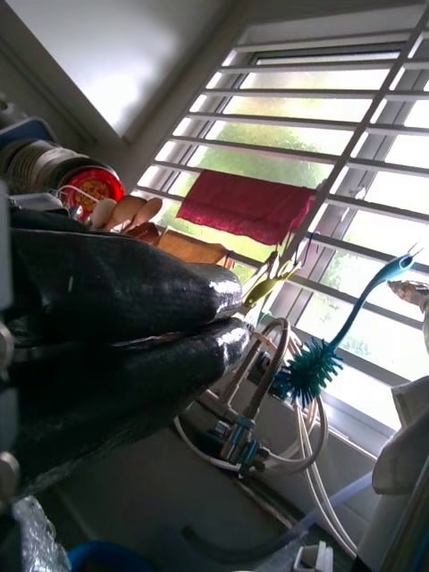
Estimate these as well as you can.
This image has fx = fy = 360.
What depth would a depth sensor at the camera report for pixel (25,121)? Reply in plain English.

I'd say 91.7 centimeters.

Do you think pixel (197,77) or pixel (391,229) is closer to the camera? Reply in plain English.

Going with pixel (391,229).

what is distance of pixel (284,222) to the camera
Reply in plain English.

74.2 centimeters or so.

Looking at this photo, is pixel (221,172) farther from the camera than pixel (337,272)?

yes

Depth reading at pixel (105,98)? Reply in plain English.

Roughly 92.0 centimeters from the viewpoint.

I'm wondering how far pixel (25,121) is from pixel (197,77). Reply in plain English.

Close to 49.1 centimeters.

